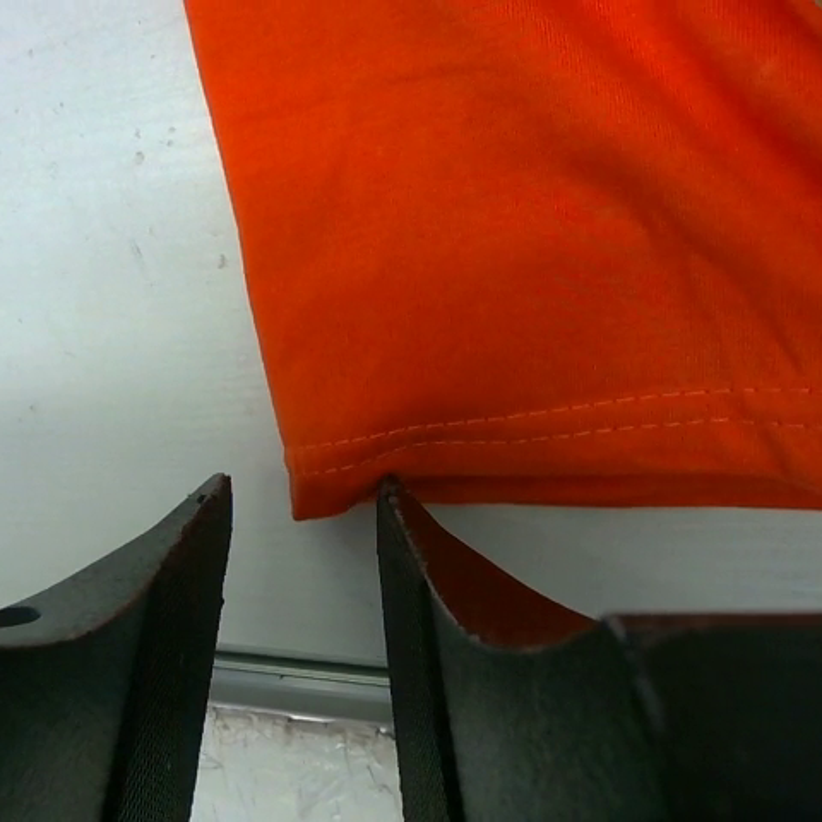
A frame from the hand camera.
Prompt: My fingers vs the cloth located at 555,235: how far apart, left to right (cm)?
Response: right: 4.9 cm

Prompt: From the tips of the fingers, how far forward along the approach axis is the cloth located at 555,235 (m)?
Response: 0.025 m

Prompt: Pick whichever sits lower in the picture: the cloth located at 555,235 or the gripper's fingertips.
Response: the gripper's fingertips

